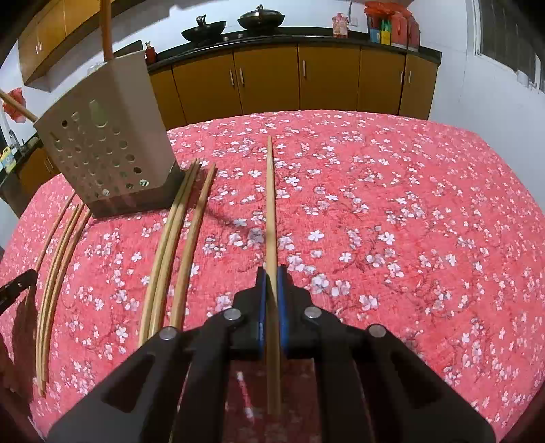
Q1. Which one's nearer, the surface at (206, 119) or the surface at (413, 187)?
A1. the surface at (413, 187)

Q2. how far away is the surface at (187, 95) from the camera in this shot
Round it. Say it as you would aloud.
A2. one hundred five centimetres

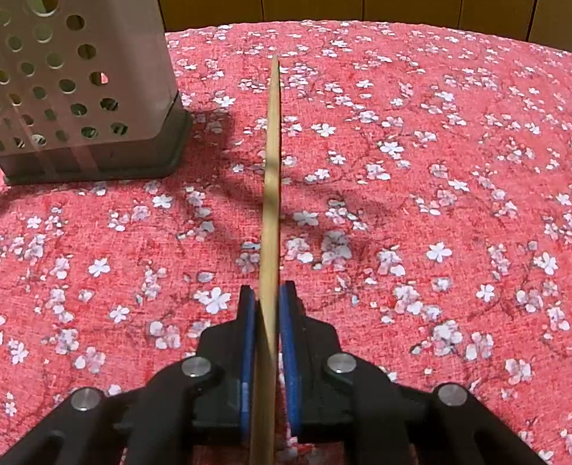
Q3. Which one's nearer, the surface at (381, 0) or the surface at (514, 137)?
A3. the surface at (514, 137)

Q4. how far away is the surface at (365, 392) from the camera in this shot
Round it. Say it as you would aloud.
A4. seven centimetres

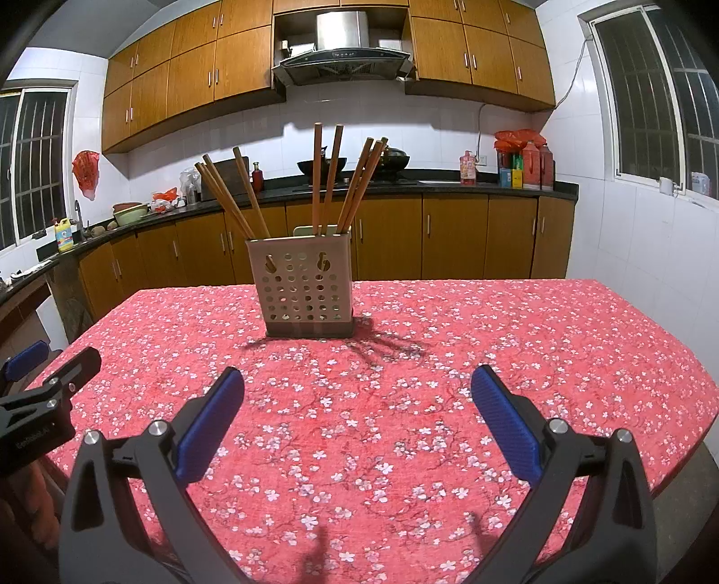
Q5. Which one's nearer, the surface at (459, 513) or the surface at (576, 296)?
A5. the surface at (459, 513)

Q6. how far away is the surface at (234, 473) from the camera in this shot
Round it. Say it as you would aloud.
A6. eighteen centimetres

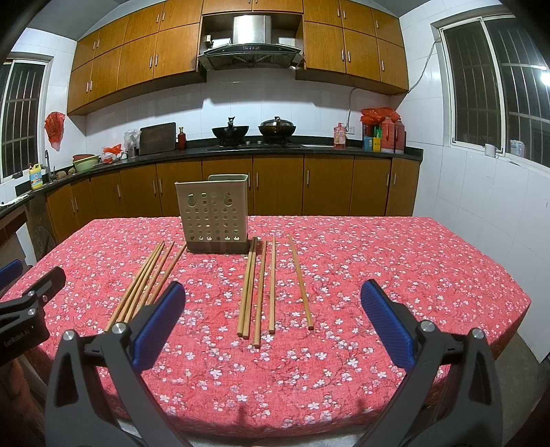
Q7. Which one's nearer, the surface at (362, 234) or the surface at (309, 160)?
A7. the surface at (362, 234)

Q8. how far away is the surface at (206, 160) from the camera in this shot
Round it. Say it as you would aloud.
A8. one hundred forty-three centimetres

